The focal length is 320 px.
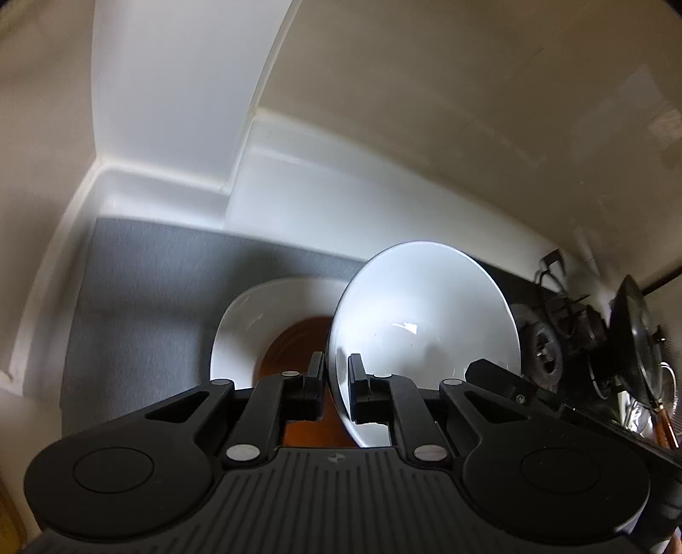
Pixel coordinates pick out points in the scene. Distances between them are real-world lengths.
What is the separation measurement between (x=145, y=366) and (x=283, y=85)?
0.346 metres

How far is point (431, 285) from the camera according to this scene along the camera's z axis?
17.6 cm

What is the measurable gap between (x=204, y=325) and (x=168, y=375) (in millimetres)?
57

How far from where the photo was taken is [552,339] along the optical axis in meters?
0.470

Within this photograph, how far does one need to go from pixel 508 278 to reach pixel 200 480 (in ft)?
2.001

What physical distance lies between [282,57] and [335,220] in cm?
22.2

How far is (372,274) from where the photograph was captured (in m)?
0.160

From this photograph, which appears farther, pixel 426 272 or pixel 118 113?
pixel 118 113

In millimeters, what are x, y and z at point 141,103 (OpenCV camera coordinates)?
(-164, -152, 195)

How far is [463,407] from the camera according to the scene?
0.077 meters

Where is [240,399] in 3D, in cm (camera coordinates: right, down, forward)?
(-3.0, 3.5, 9.0)

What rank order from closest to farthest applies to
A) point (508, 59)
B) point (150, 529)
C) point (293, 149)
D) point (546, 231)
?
point (150, 529)
point (508, 59)
point (293, 149)
point (546, 231)

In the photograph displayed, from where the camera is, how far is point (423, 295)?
17.9cm

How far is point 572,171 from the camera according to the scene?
0.430m

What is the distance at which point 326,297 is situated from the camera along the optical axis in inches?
12.30

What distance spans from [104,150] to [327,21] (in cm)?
26.8

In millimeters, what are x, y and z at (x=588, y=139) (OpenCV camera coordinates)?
(410, -240, 359)

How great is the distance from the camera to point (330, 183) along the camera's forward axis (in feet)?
1.442

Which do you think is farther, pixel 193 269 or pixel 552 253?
pixel 552 253

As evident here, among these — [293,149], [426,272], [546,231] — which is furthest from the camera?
[546,231]

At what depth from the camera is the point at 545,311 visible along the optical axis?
0.568 m

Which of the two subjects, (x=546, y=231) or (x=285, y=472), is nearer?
(x=285, y=472)

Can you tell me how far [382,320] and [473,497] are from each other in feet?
0.433
